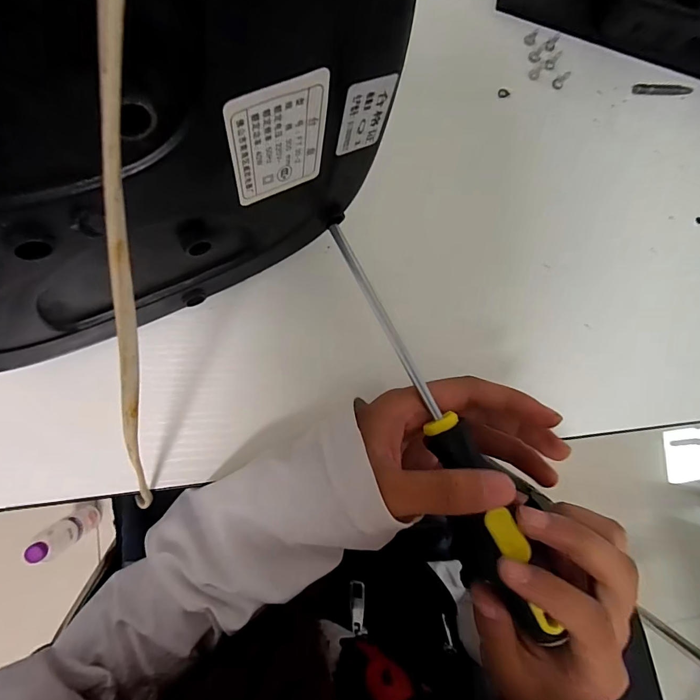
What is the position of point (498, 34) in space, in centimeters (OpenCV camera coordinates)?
(10.3, -21.9, 27.5)

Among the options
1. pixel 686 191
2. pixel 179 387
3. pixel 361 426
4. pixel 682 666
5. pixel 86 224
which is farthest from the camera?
pixel 682 666

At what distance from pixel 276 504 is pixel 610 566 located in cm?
14.4

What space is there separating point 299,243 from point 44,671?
0.26m

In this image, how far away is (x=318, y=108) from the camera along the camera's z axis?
0.423ft

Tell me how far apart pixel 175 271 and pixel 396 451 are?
135 millimetres

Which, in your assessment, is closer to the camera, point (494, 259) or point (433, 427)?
point (433, 427)

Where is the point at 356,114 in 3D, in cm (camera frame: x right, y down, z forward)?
(0.2, -8.3, 13.8)

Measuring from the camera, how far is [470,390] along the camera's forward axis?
0.645ft

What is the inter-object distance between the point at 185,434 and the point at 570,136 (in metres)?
0.32

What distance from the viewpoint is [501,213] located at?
0.884 ft

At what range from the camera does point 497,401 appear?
19.4cm

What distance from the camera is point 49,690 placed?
195 mm

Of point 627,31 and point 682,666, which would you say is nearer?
point 627,31

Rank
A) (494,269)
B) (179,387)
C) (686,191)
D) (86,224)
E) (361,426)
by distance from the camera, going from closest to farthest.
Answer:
1. (86,224)
2. (361,426)
3. (179,387)
4. (494,269)
5. (686,191)

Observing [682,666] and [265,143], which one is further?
[682,666]

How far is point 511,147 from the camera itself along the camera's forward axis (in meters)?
0.27

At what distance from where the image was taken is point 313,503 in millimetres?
176

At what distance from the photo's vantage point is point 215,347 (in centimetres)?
22.5

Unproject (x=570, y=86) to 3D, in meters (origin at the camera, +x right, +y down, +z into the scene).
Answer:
(0.155, -0.186, 0.281)

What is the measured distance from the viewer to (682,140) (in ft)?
0.97

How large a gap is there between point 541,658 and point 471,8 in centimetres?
39.1

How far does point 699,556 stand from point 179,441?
152.9 centimetres
